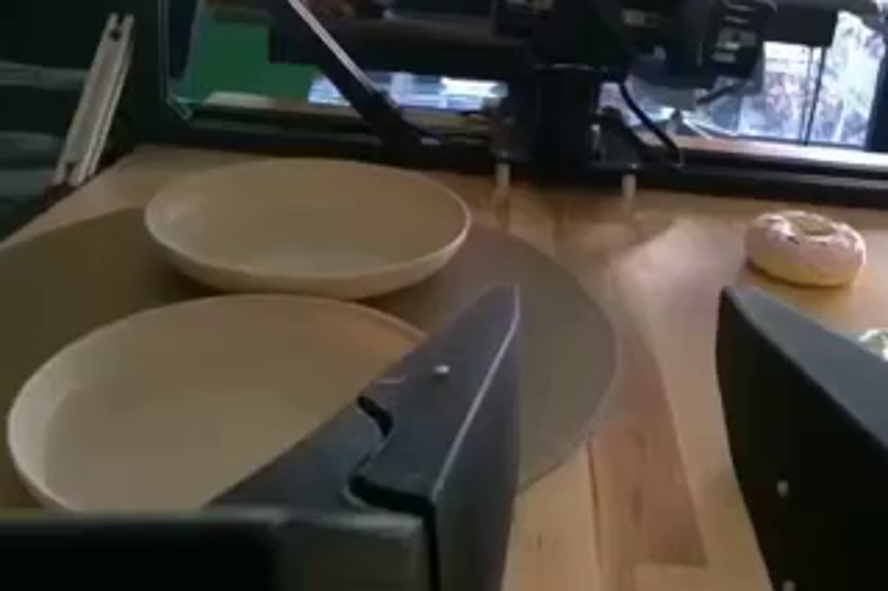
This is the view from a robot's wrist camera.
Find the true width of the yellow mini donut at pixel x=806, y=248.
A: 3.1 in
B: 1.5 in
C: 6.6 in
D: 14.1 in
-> A
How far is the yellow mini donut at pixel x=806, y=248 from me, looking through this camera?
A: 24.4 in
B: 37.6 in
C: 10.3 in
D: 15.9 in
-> A
